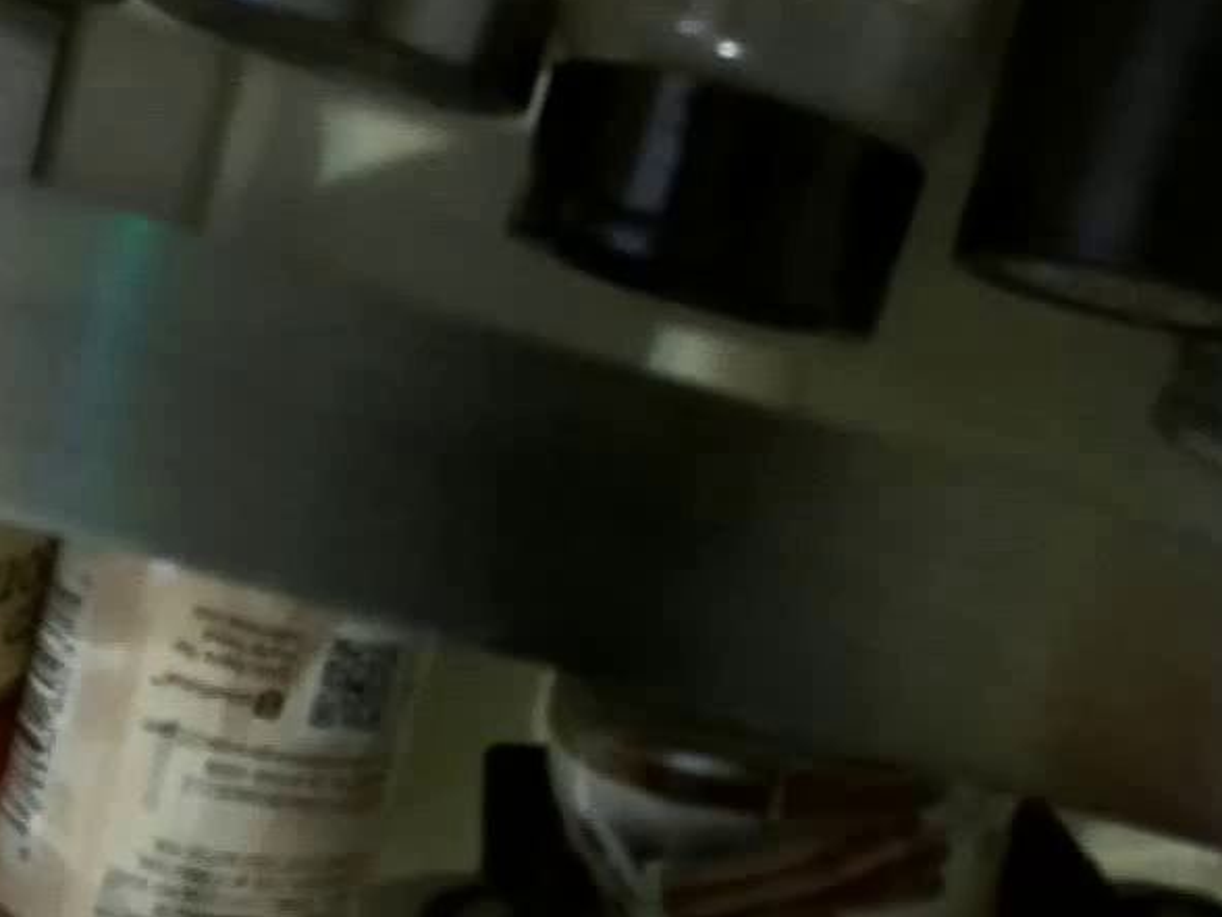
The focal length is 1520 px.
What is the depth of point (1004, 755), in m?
0.122
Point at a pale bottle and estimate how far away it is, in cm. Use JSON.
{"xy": [221, 751], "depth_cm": 15.4}
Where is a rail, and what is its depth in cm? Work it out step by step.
Pixel: (362, 464)
Endpoints: (496, 648), (579, 353)
Apparent span = sqrt((579 - 496)^2 + (648 - 353)^2) = 306 px
Actual span ≈ 2.3 cm
Distance from the camera = focal length * actual span / apparent span = 1520 * 2.3 / 306 = 11.4 cm
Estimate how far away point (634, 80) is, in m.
0.155
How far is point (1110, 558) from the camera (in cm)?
12.0
